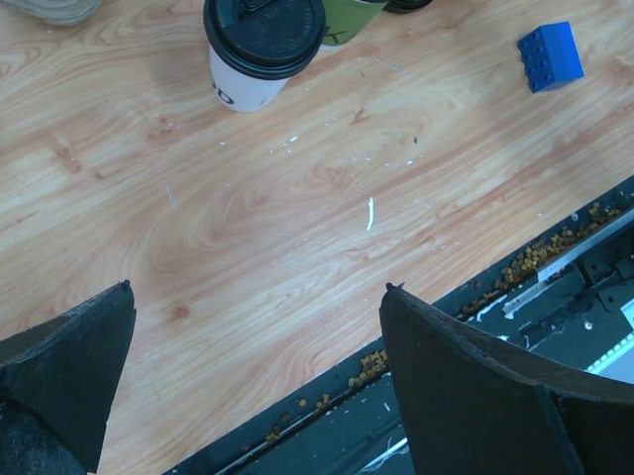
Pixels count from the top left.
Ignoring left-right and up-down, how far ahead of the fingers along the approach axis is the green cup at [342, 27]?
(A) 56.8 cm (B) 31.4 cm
B
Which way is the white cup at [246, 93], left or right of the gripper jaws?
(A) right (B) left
B
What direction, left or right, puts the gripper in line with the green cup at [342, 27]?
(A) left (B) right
B
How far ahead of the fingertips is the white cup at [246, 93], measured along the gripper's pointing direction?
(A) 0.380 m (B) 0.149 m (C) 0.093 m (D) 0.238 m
D
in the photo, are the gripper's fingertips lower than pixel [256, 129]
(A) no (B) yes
B
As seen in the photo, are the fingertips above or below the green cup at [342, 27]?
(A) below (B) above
A
